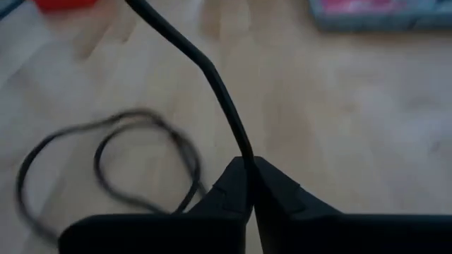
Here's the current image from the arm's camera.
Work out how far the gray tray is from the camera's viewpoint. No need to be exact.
approximately 278 millimetres

